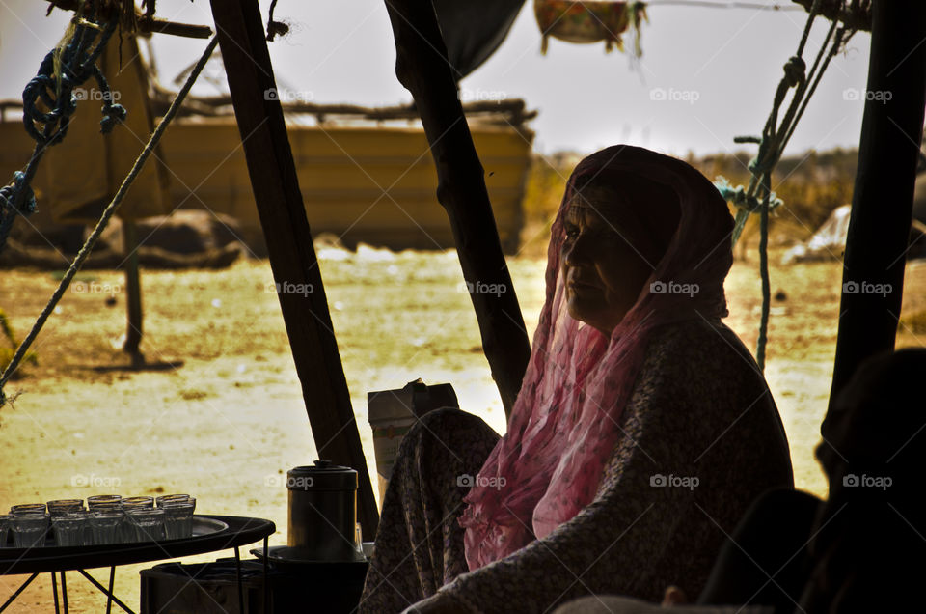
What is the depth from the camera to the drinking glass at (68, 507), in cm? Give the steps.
Edge pixels: (47, 510), (83, 503)
True size parallel to the image plane ≈ 6.8 cm
Size in the image = sqrt((83 - 47)^2 + (510 - 503)^2) = 37 px
Focal length ≈ 2610 px
Depth = focal length * true size / size in the image = 2610 * 6.8 / 37 = 479.7 cm
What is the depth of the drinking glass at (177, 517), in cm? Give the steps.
Edge pixels: (177, 494), (177, 539)
True size parallel to the image plane ≈ 8.2 cm
Size in the image = 539 - 494 = 45 px
Depth = focal length * true size / size in the image = 2610 * 8.2 / 45 = 475.6 cm
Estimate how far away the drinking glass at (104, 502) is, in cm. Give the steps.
Edge pixels: (87, 503), (121, 501)
True size parallel to the image plane ≈ 6.4 cm
Size in the image = sqrt((121 - 87)^2 + (503 - 501)^2) = 34 px
Depth = focal length * true size / size in the image = 2610 * 6.4 / 34 = 491.3 cm
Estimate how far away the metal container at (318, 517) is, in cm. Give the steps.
Edge pixels: (322, 460), (322, 560)
True size parallel to the image plane ≈ 19.4 cm
Size in the image = 560 - 460 = 100 px
Depth = focal length * true size / size in the image = 2610 * 19.4 / 100 = 506.3 cm
